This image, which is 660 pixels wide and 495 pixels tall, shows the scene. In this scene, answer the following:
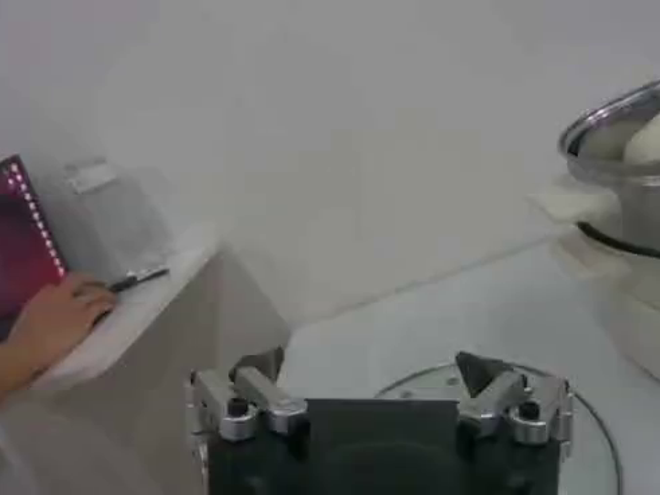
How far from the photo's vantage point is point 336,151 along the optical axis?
27.45 inches

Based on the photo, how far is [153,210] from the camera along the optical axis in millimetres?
775

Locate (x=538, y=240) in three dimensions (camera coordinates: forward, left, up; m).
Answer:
(0.707, -0.340, 0.012)

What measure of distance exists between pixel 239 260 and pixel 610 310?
57.2cm

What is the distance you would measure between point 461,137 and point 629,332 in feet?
1.225

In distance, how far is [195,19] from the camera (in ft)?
2.137

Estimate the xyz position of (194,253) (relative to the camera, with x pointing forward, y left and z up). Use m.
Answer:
(0.738, 0.222, -0.010)

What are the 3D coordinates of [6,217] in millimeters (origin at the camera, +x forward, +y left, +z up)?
(757, 539, 50)

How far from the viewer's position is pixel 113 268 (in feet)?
2.703

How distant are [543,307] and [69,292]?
613mm

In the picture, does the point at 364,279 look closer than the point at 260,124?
No

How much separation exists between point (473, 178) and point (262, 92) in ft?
1.152

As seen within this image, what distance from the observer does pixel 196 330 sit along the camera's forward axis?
2.809ft

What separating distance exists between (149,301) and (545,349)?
0.494 m

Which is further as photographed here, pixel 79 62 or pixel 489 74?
pixel 79 62

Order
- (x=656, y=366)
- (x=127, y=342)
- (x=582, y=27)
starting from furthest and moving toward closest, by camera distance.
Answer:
1. (x=582, y=27)
2. (x=127, y=342)
3. (x=656, y=366)

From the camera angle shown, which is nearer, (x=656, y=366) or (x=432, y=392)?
(x=656, y=366)

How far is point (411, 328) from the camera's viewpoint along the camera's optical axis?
0.646m

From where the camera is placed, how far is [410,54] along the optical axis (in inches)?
24.83

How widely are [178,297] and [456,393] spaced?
55.1cm

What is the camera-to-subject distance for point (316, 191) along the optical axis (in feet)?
2.382

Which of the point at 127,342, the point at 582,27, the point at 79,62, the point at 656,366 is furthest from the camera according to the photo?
the point at 79,62

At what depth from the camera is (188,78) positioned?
68.5 centimetres
